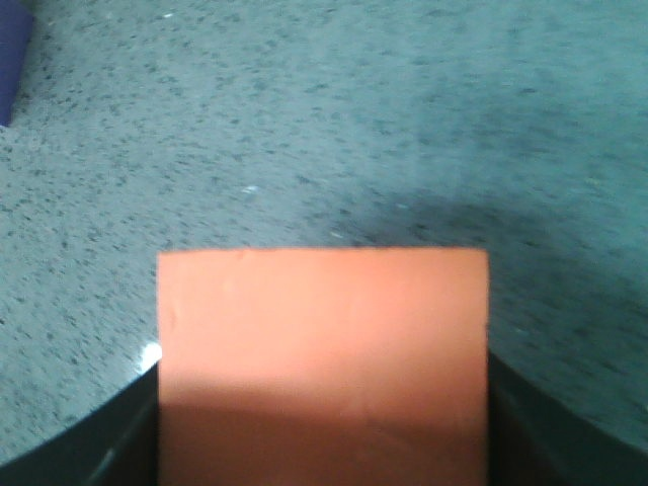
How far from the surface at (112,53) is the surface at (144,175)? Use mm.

Around 64 mm

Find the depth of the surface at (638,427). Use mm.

Around 186 mm

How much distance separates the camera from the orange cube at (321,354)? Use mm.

Around 87 mm

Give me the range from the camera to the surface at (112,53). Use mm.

Around 243 mm

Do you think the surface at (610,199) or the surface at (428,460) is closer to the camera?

The surface at (428,460)

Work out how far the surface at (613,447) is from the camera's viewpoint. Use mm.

Around 68 mm

